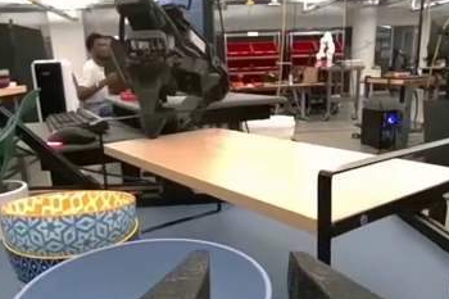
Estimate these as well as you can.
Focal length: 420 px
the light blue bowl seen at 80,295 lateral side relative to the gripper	left
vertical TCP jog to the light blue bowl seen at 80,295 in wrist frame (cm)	10.7 down
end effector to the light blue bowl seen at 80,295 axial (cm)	14.9
